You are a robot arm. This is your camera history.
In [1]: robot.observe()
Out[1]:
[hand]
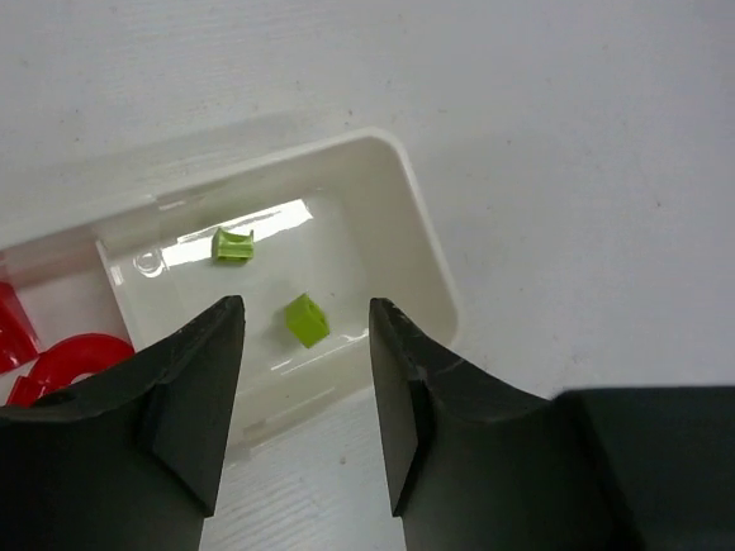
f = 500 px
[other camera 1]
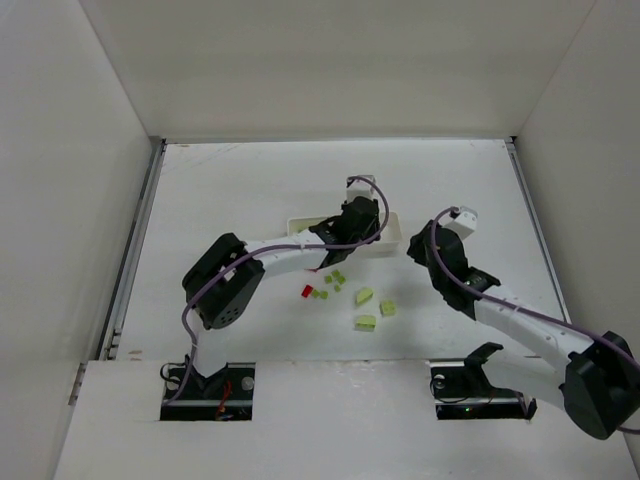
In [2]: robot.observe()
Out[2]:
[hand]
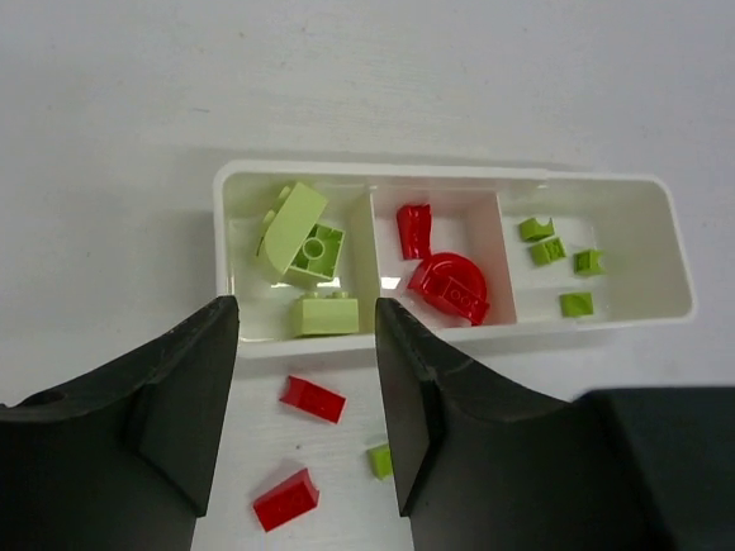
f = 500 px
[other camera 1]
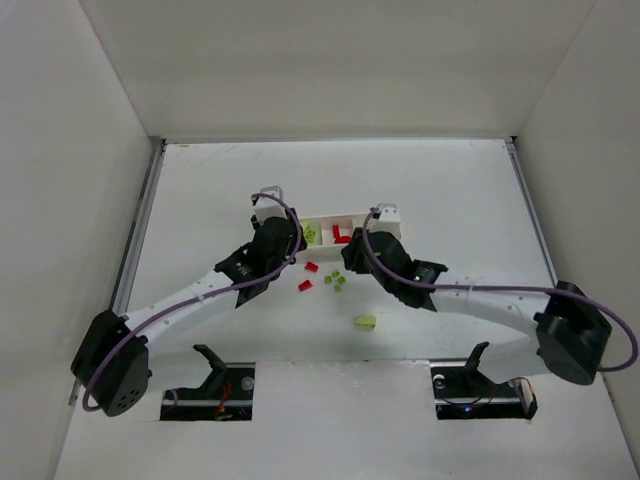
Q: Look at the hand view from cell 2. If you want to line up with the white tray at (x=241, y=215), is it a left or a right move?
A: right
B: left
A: B
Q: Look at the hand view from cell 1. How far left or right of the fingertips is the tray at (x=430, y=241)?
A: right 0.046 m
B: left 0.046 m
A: A
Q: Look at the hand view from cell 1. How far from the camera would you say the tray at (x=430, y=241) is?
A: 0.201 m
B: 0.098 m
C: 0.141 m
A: A
